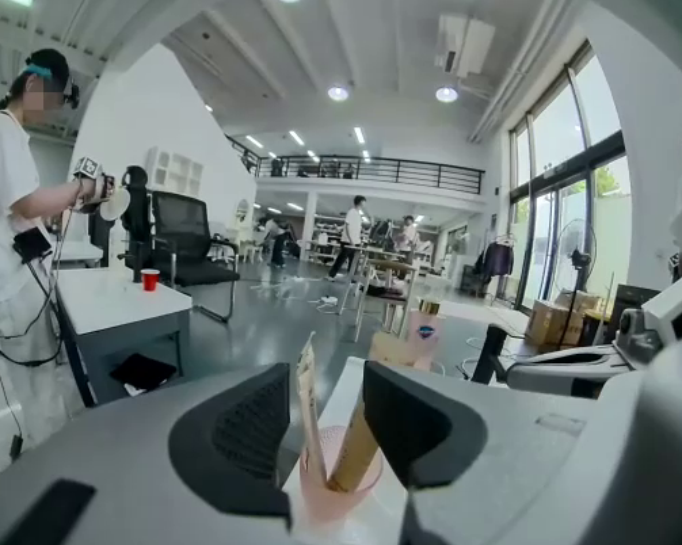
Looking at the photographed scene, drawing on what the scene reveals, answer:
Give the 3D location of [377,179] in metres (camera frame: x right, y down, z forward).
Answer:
(1.105, -2.744, 5.687)

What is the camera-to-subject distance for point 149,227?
113.7 cm

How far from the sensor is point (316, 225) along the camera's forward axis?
607.1 centimetres

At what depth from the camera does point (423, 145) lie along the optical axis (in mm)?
5134

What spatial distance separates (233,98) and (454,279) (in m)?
9.076

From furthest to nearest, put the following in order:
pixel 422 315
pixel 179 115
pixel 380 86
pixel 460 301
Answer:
pixel 380 86 → pixel 460 301 → pixel 179 115 → pixel 422 315

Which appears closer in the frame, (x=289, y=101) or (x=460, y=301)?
(x=460, y=301)

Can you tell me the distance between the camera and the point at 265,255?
4.876 m

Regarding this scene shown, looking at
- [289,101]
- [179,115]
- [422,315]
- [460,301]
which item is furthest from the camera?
[289,101]

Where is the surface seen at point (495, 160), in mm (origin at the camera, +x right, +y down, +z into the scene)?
(4064, -2841, 4215)

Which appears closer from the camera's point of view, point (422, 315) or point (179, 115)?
point (422, 315)

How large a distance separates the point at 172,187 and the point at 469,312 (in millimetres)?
5174

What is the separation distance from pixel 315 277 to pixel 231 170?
2893 mm

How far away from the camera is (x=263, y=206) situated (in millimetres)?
6452

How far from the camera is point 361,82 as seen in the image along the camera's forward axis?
177.86 inches

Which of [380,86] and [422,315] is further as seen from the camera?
[380,86]

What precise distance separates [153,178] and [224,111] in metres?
5.794

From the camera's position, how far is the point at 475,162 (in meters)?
4.790

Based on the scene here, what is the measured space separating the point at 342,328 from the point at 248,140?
819.6 cm

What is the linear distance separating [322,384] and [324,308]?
127.2cm

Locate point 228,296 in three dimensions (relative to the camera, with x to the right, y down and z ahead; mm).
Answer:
(-1285, 285, 2162)

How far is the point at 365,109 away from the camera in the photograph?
5.120m

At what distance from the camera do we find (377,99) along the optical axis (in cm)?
488.2
